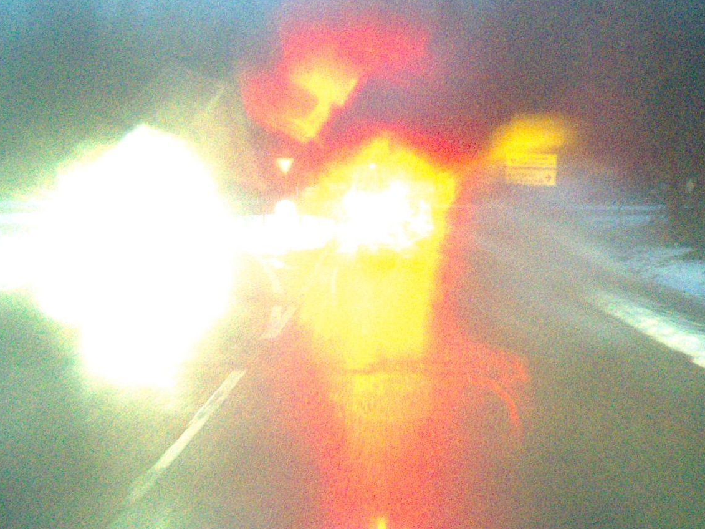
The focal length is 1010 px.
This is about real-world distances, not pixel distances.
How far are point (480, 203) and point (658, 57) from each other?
1528 centimetres

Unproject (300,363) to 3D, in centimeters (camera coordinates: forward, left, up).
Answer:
(971, 49, -90)

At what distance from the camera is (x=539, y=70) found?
4254cm

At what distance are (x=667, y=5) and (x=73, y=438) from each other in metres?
30.1

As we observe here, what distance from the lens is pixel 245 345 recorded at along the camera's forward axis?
11085 millimetres

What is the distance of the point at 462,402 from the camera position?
788 centimetres

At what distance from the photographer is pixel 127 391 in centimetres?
852

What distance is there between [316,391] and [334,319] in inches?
192

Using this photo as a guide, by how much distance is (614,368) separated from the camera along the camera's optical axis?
936 cm

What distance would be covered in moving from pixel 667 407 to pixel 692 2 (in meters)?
23.7

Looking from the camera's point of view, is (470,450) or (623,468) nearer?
(623,468)

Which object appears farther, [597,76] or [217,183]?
[597,76]

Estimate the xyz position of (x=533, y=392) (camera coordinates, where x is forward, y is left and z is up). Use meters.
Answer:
(8.24, -1.49, -1.01)

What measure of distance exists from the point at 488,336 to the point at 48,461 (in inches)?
248

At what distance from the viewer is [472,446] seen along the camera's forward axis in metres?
6.57

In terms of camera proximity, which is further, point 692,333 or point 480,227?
point 480,227

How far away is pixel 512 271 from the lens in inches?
1717

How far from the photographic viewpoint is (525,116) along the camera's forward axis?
43.1 m

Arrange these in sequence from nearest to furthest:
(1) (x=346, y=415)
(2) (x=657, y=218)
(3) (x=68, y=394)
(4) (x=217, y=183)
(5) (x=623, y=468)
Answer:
(5) (x=623, y=468) < (1) (x=346, y=415) < (3) (x=68, y=394) < (4) (x=217, y=183) < (2) (x=657, y=218)

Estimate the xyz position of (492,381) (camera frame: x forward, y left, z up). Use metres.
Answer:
(8.72, -1.22, -0.97)

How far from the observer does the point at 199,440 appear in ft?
21.7

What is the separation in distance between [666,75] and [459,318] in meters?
22.7

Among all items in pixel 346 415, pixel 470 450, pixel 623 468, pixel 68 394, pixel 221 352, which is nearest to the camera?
pixel 623 468
